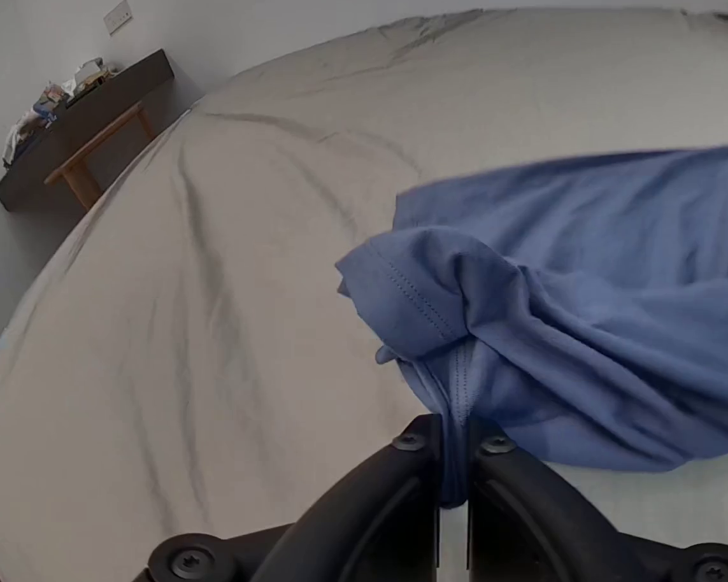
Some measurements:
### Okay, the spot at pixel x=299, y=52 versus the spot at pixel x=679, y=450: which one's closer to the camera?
the spot at pixel x=679, y=450

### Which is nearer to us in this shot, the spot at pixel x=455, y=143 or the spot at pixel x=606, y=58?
the spot at pixel x=455, y=143

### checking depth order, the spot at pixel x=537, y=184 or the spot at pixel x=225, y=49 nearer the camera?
the spot at pixel x=537, y=184

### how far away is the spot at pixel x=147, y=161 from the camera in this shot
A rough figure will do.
~76 cm

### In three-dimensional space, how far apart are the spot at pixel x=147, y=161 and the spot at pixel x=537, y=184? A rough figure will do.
~87 cm

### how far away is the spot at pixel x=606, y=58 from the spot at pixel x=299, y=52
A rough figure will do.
~99 cm

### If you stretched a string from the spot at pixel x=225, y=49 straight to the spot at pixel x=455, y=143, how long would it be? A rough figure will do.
~127 cm

